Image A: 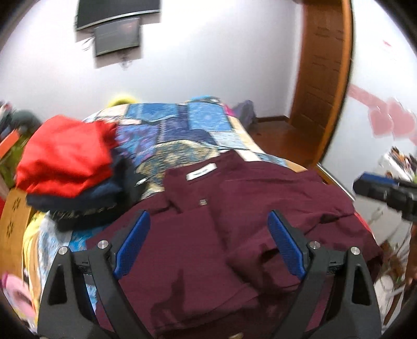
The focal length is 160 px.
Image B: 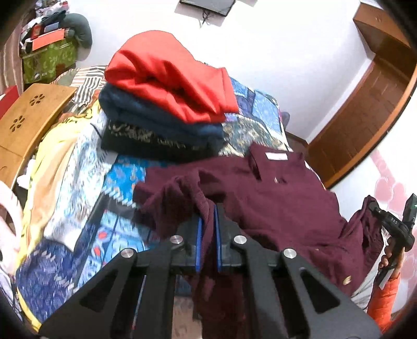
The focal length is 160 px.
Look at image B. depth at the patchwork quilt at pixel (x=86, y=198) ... 23 cm
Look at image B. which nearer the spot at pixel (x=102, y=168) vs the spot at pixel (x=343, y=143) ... The spot at pixel (x=102, y=168)
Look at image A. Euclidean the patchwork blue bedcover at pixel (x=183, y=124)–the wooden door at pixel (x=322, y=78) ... 179 cm
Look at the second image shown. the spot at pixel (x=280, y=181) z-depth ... 37 cm
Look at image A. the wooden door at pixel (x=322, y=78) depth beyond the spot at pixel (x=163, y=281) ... 110 cm
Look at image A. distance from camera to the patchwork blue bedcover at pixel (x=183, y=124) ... 65 cm
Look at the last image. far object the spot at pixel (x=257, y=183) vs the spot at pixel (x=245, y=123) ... The spot at pixel (x=245, y=123)
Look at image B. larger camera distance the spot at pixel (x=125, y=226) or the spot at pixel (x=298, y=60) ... The spot at pixel (x=298, y=60)
